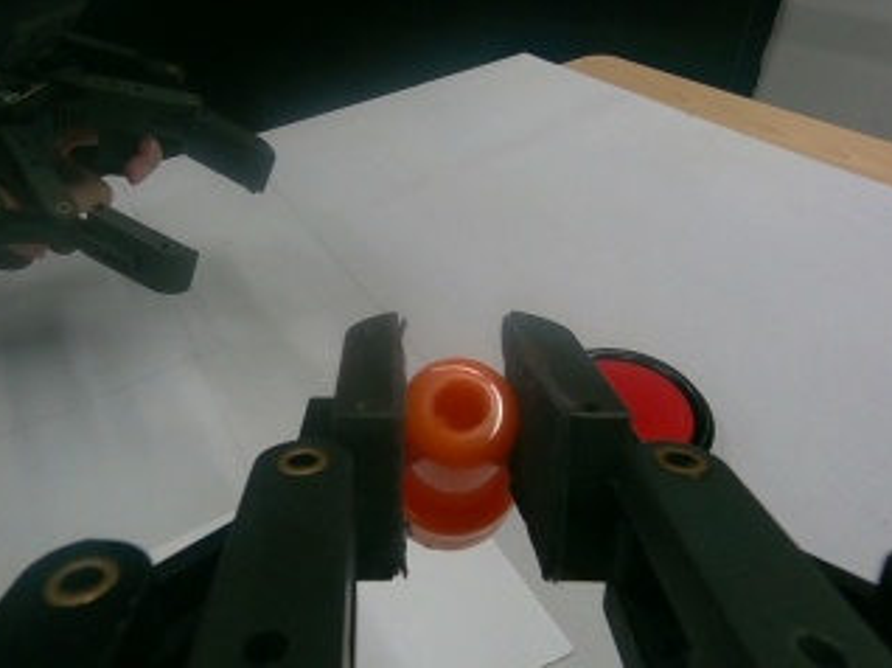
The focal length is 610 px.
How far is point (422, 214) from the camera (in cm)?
38.2
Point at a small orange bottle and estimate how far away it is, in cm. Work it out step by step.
Pixel: (461, 399)
Opposite edges: (458, 549), (464, 361)
Size in the image = sqrt((464 - 458)^2 + (549 - 361)^2) = 188 px
Real size ≈ 3.0 cm
Distance = focal length * real size / size in the image = 610 * 3.0 / 188 = 9.7 cm
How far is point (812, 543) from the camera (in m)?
0.198
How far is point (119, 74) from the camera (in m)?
0.262
